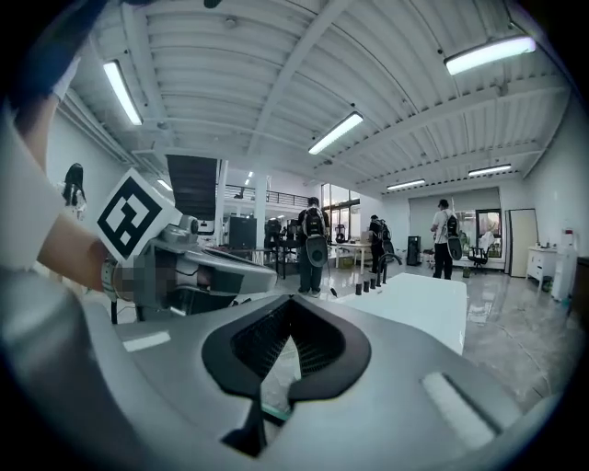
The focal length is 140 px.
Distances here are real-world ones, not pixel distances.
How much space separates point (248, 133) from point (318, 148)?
1343mm

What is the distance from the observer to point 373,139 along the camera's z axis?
6.579 ft

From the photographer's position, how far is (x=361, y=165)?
10.348 ft

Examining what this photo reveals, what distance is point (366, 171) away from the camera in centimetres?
347.2

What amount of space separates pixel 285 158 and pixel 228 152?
131.5 cm

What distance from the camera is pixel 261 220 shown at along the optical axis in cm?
293.7

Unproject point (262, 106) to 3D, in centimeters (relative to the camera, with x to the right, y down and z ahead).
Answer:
(-47.0, -184.9, 155.8)

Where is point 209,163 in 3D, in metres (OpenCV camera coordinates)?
(-2.034, -1.686, 2.780)

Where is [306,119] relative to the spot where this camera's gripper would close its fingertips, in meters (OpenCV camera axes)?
(0.188, -1.874, 1.718)

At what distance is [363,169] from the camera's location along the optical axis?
3369 mm

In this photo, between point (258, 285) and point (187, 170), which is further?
point (187, 170)

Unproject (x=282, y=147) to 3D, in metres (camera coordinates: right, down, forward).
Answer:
(-0.263, -1.846, 2.672)

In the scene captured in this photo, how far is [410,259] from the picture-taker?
404.1 centimetres

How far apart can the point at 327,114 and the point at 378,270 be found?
222.2 cm

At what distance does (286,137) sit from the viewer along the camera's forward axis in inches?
91.46

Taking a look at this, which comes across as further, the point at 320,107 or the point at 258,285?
the point at 320,107

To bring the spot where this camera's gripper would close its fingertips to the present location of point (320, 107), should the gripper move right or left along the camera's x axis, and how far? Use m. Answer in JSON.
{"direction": "right", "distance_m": 0.368}

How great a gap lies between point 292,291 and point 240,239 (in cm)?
119.7

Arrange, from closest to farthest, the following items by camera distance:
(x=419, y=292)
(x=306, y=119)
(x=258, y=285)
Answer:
(x=258, y=285) < (x=419, y=292) < (x=306, y=119)

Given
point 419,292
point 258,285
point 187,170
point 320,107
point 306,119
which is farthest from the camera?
point 187,170

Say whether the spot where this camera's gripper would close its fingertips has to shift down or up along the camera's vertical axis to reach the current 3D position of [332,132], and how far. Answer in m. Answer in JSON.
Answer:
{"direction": "up", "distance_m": 1.535}

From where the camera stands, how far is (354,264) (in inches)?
169.66

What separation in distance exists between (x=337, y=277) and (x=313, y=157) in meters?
2.871

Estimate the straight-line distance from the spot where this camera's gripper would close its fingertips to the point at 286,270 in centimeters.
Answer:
310.3

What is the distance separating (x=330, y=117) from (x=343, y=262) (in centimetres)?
356.4

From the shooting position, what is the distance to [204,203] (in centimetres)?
324.3

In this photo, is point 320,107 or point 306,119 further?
point 306,119
